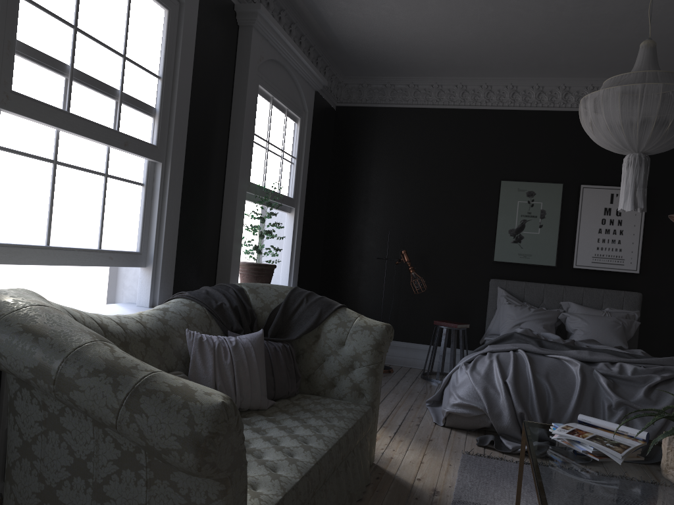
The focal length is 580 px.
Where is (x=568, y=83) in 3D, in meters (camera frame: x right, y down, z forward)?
(2.92, -2.28, 7.37)

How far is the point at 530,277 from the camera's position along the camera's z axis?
296 inches

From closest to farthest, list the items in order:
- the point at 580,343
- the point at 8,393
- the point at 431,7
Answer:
1. the point at 8,393
2. the point at 431,7
3. the point at 580,343

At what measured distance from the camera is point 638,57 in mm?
3894

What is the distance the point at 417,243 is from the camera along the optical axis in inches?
311

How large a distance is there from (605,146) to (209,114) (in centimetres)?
301

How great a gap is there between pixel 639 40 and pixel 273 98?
3.83 metres

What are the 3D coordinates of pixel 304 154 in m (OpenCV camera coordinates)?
(-0.37, -1.26, 6.69)

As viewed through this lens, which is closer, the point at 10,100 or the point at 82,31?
the point at 10,100

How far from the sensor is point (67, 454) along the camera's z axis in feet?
6.11

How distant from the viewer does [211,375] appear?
316 centimetres

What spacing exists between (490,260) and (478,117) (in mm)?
1906

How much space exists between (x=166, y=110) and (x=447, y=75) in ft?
15.7

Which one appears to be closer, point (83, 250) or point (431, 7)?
point (83, 250)

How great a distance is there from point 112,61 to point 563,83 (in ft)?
19.2

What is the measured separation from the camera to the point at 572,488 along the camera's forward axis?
2224 mm

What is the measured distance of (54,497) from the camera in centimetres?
189

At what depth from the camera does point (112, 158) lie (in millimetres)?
3576

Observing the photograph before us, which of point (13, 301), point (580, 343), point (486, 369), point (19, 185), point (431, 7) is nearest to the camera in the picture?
point (13, 301)

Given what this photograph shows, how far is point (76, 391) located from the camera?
1603 mm

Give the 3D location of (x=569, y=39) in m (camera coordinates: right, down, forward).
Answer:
(2.46, -2.38, 6.17)

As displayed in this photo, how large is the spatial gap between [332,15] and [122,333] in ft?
14.9

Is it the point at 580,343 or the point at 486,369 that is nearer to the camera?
the point at 486,369
